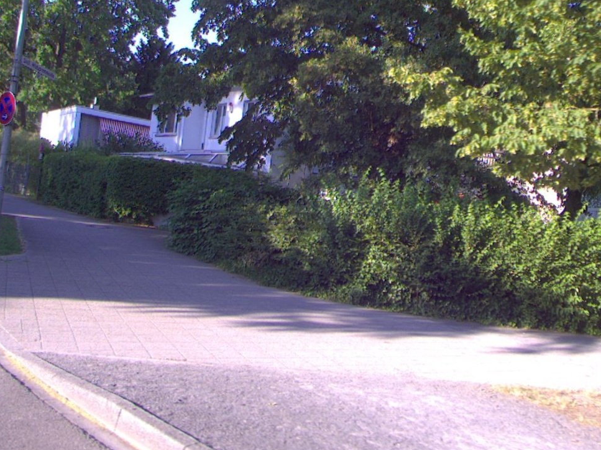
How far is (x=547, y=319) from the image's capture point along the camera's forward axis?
32.2ft

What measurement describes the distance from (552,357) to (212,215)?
9.24 meters

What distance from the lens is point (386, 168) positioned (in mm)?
12241

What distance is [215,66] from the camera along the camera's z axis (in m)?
14.1

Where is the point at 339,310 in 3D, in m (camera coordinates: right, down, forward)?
(0.60, 1.27, 9.44)

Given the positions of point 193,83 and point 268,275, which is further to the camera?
point 193,83

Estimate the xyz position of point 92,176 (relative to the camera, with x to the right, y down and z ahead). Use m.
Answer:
(-7.99, -1.79, 24.11)

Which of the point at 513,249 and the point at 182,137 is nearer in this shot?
the point at 513,249

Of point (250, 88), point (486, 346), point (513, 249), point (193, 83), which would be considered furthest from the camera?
point (193, 83)

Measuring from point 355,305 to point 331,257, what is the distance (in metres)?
0.90

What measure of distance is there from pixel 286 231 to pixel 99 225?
37.4 ft

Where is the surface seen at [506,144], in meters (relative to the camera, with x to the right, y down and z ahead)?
(1.75, -0.65, 5.08)

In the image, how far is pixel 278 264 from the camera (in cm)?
1189

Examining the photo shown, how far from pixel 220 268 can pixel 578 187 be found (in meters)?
8.31

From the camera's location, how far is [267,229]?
11.9 m

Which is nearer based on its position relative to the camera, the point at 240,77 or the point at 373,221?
the point at 373,221

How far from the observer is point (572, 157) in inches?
193

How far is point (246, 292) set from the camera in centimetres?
1024

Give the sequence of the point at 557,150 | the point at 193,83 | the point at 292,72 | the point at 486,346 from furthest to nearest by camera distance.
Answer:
the point at 193,83 > the point at 292,72 > the point at 486,346 > the point at 557,150

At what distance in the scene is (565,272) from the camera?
9748mm

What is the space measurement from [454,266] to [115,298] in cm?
522

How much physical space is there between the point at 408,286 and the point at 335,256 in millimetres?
1343

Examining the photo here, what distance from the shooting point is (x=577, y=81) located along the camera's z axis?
4.77 metres
